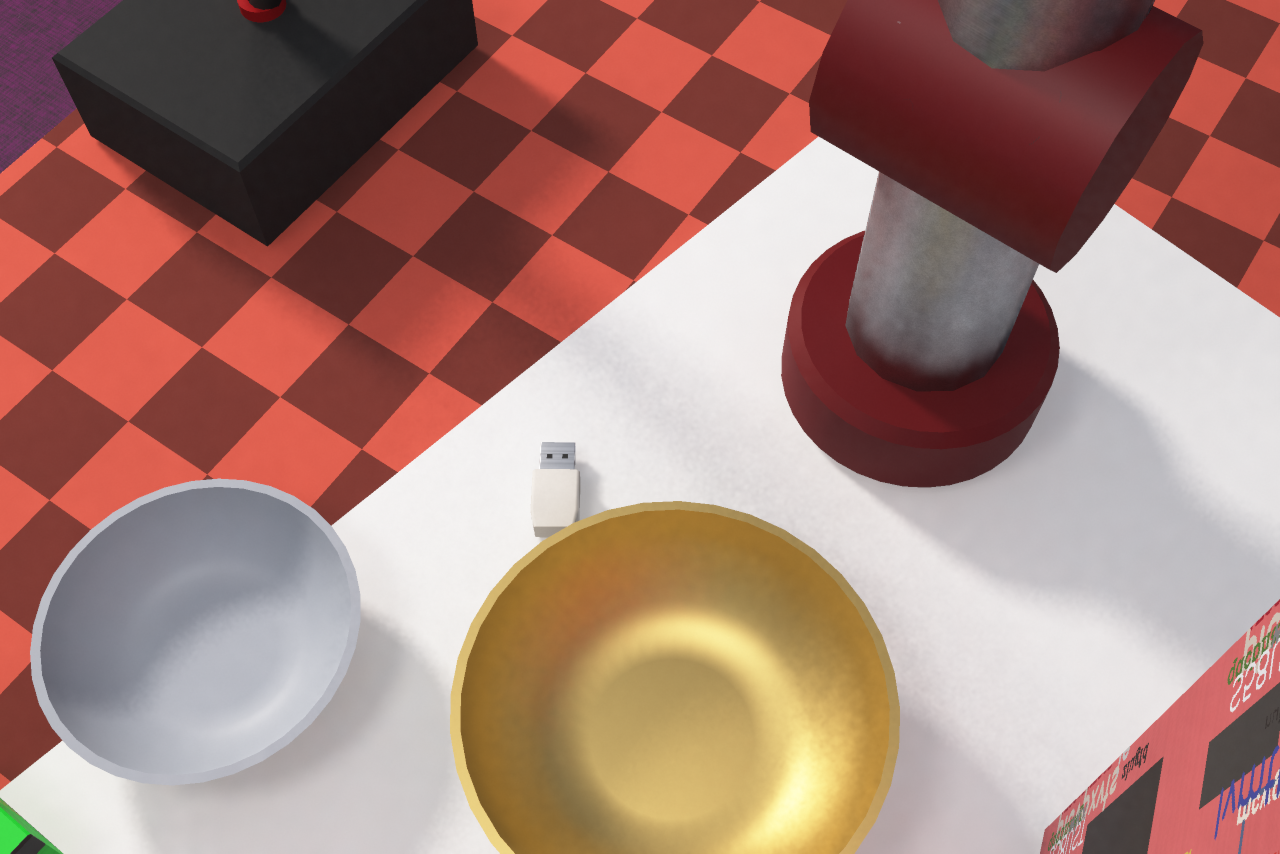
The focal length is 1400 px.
Which is the more distant of the point at (65, 96) and the point at (1070, 319)? Answer in JSON.
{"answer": "point at (65, 96)"}
Along the viewing direction, how far away is the point at (167, 768) in cm? Answer in JSON.
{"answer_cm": 41.3}
How far off is the USB stick located at (555, 489) from the bowl located at (195, 632) in cm? Answer in JSON.
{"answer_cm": 12.5}
